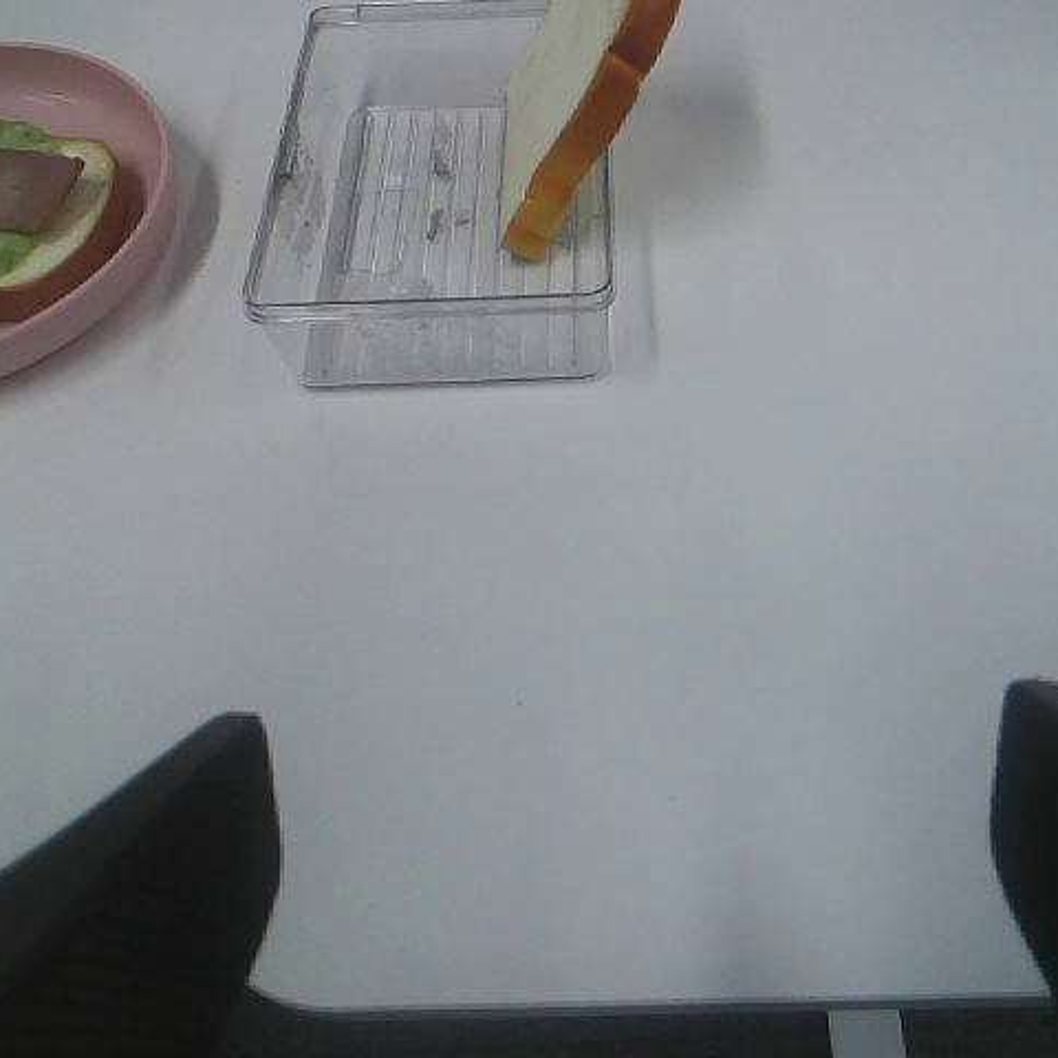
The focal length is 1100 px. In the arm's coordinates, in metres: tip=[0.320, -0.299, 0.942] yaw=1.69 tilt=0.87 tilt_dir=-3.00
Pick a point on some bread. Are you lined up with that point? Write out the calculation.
Bread: at (82, 232)
Where the gripper would land if lowered vertically: (621, 974)
Error right in the image ≈ -0.214 m
Error up in the image ≈ 0.279 m
Image right, in the arm's axes = (cos(yaw), sin(yaw)) = (cos(1.69), sin(1.69)) = (-0.119, 0.993)
Image up, in the arm's axes = (-sin(yaw), cos(yaw)) = (-0.993, -0.119)
Move = error right × image right + error up × image up = -0.214 × (-0.119, 0.993) + 0.279 × (-0.993, -0.119) = (-0.252, -0.246) m
Target = tip + move = (0.320, -0.299) + (-0.252, -0.246) = (0.068, -0.545) m
Distance to move = √((-0.252)² + (-0.246)²) = 0.352 m
Lined up (within 0.02 m)? 0.352 ≥ 0.02, so no
